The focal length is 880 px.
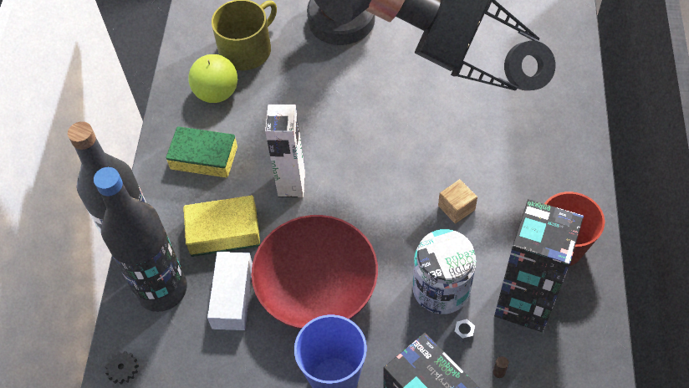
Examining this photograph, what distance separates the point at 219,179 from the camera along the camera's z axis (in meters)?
1.39

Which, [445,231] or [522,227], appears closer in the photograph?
[522,227]

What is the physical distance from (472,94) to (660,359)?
505 millimetres

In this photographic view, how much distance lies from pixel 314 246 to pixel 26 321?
1.937 ft

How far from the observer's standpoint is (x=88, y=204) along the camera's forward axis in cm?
115.6

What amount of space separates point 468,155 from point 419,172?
0.09 meters

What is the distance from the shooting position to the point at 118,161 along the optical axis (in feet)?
3.79

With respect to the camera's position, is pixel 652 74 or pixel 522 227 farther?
pixel 652 74

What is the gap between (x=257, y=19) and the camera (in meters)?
1.51

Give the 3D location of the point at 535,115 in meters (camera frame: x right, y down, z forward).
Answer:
(0.308, -0.126, 1.428)

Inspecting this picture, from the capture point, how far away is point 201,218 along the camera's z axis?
1.30 metres

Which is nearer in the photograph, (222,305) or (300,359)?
(300,359)

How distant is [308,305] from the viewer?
1.26 meters

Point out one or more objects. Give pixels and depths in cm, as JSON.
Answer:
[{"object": "cylinder", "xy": [500, 367], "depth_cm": 117.0}, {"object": "mug", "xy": [242, 26], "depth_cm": 153.5}, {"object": "box", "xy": [285, 150], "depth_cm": 125.3}]

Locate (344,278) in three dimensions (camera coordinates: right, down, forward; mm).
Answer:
(1, 123, 1283)

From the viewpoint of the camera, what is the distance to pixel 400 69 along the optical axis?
1488mm

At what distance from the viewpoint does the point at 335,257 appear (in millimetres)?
1298

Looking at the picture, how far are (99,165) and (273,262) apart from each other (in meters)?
0.30
